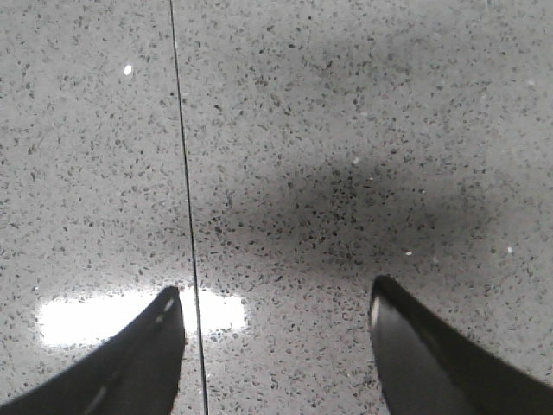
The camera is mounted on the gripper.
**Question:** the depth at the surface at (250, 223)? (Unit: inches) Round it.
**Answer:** 9 in

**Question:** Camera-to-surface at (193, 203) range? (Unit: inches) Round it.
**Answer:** 9 in

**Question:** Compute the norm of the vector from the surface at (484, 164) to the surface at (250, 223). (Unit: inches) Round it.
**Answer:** 5 in

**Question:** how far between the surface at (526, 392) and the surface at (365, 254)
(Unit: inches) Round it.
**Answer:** 6 in

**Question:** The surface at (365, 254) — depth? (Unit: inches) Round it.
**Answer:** 9 in

